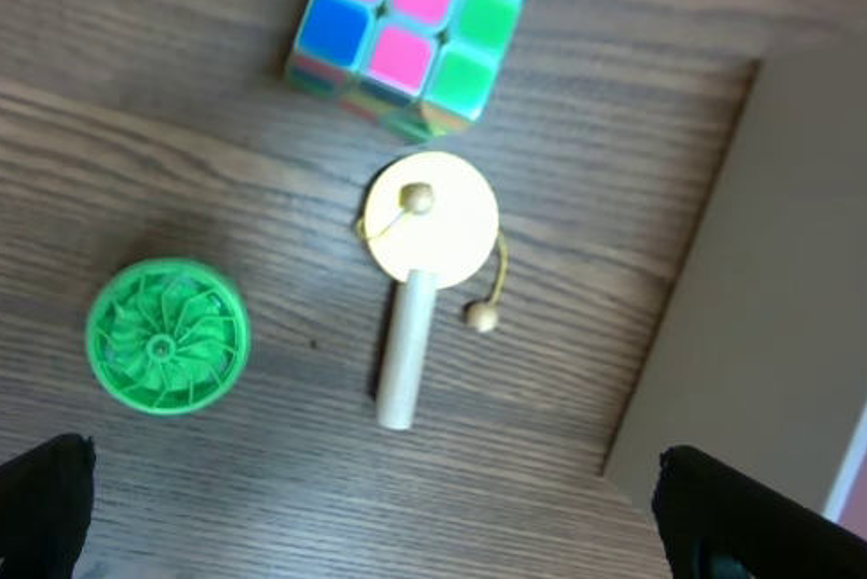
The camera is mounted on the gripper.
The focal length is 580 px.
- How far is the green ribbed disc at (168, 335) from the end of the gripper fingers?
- ~10.4 cm
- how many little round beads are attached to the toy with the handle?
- there are two beads.
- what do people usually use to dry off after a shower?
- a towel
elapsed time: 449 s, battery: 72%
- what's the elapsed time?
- the elapsed time is 449 s.
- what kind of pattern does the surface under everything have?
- it has a streaky wood grain pattern.
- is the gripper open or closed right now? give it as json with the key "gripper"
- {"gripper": "open"}
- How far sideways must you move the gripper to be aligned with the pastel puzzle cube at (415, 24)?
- right 1.1 cm
